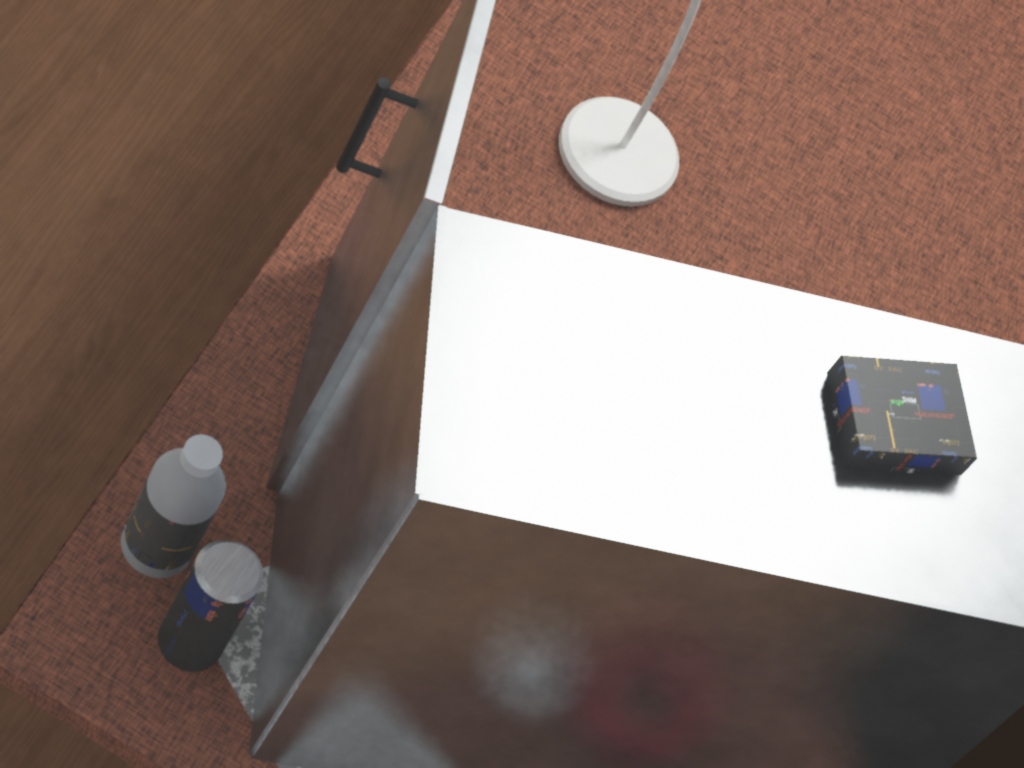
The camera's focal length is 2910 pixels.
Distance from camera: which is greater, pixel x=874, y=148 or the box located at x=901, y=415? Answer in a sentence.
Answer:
I think pixel x=874, y=148.
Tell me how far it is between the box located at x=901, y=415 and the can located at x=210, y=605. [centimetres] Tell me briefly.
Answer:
Looks like 54 centimeters.
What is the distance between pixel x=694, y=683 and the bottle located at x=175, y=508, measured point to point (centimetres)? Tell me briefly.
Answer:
Best guess: 42 centimeters.
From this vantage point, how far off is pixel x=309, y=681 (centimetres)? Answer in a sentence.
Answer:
The camera is 214 centimeters from pixel x=309, y=681.
